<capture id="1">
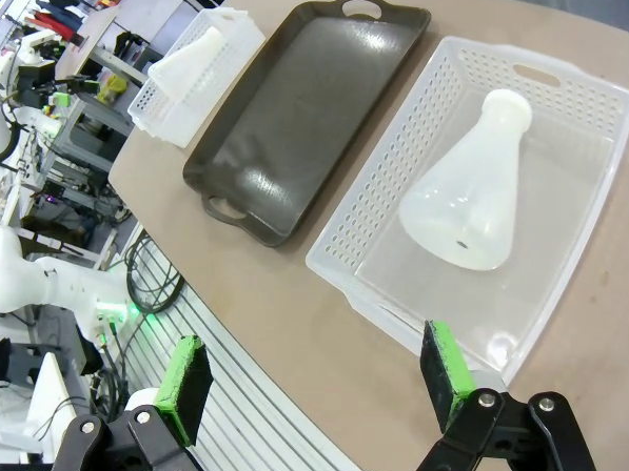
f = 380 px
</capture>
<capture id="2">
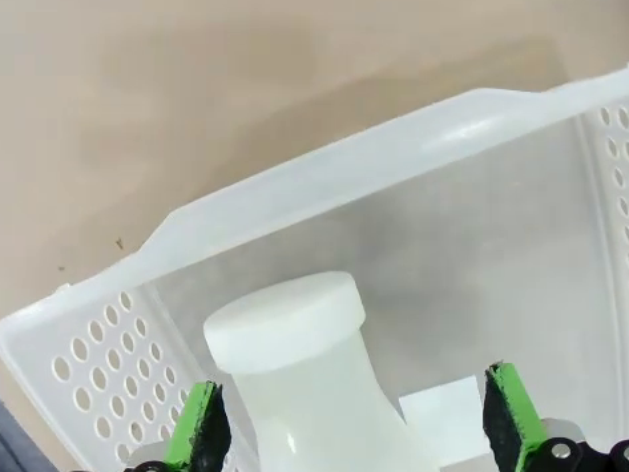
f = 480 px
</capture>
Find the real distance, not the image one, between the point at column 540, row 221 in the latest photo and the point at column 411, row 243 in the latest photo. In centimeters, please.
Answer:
5.2 centimetres
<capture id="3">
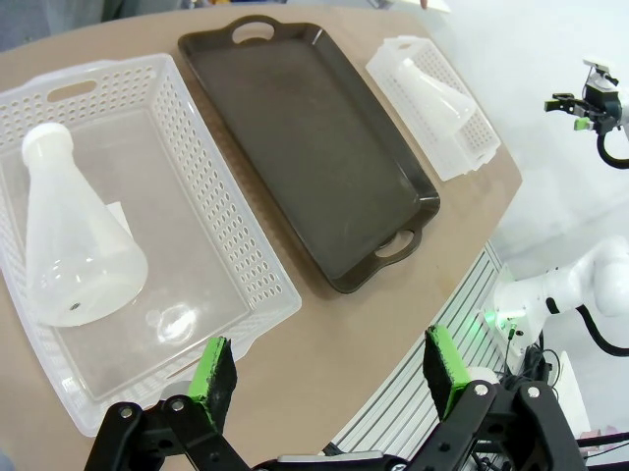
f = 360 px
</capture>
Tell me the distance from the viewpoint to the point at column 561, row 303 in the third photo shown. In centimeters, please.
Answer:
71.2 centimetres
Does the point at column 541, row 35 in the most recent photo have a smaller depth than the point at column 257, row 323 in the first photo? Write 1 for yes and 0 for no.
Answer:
0
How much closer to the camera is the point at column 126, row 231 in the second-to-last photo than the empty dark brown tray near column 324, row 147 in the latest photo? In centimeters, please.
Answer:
30.4 centimetres
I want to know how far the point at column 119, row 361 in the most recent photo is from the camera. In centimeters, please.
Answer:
27.2 centimetres
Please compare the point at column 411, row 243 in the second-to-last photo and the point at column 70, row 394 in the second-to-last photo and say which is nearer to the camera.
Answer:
the point at column 70, row 394 in the second-to-last photo
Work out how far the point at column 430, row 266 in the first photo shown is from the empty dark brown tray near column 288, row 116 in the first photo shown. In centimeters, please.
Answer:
31.8 centimetres
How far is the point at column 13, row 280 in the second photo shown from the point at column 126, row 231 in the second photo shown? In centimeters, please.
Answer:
6.8 centimetres
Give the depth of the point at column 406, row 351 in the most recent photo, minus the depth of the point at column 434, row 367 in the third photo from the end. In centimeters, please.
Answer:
34.1 centimetres
